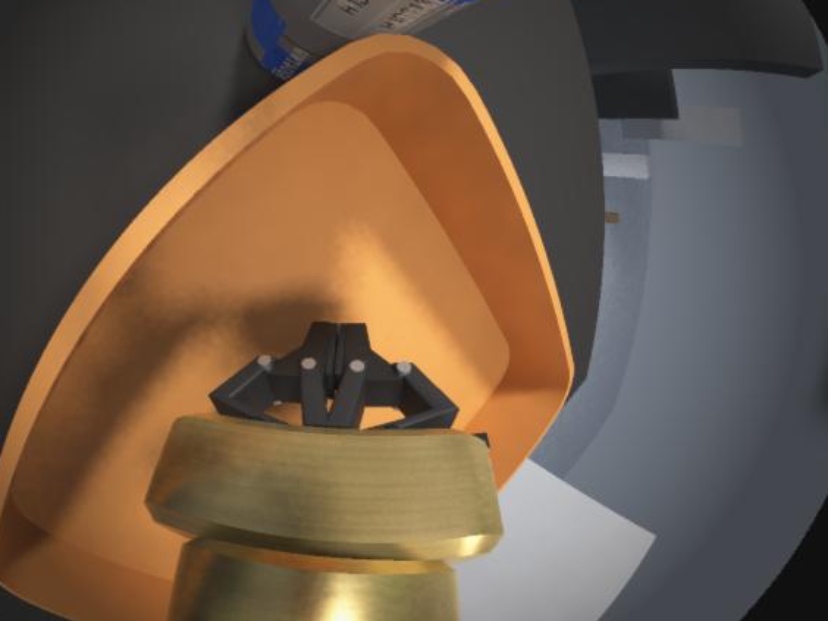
| the bin at x=248, y=279 z distance from camera (inches) | 5 |
| jaw tip to the spot at pixel x=301, y=125 distance (inches) | 3 |
| the spot at pixel x=438, y=358 offset from gripper (L/R) (inches; use signs: + is right) | 2 |
